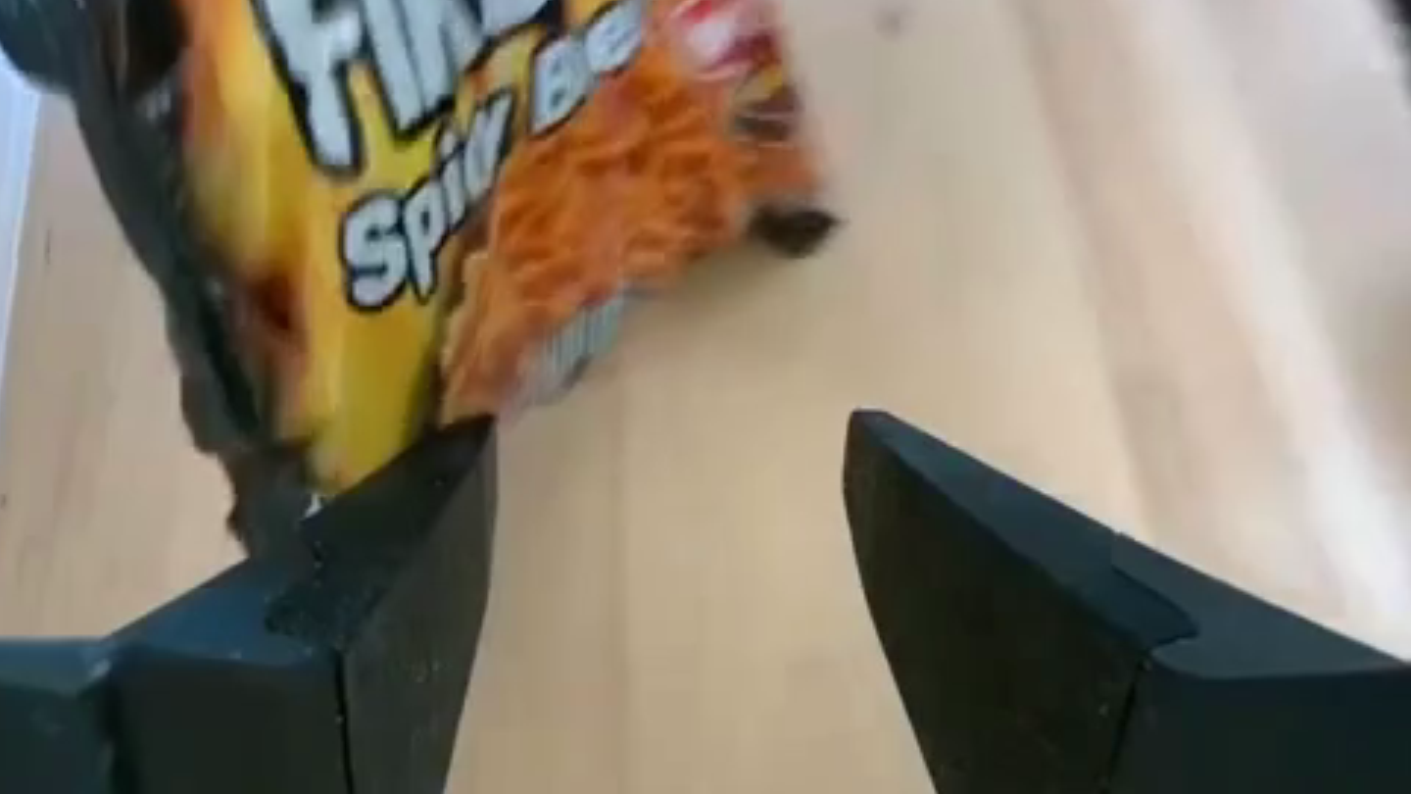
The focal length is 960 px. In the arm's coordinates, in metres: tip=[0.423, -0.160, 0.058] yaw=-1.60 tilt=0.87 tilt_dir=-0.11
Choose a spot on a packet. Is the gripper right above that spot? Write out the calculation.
Packet: at (427, 127)
Spot straight below the gripper: (610, 562)
Offset right in the picture ≈ -0.028 m
Offset up in the picture ≈ 0.022 m
Picture right, in the arm's axes = (cos(yaw), sin(yaw)) = (cos(-1.60), sin(-1.60)) = (-0.029, -1.000)
Picture up, in the arm's axes = (-sin(yaw), cos(yaw)) = (1.000, -0.029)
Move = offset right * picture right + offset up * picture up = -0.028 * (-0.029, -1.000) + 0.022 * (1.000, -0.029) = (0.023, 0.027) m
Target = tip + move = (0.423, -0.160) + (0.023, 0.027) = (0.446, -0.133) m
Length of the move = sqrt(0.023^2 + 0.027^2) = 0.035 m
Lined up (within 0.02 m)? 0.035 >= 0.02, so no
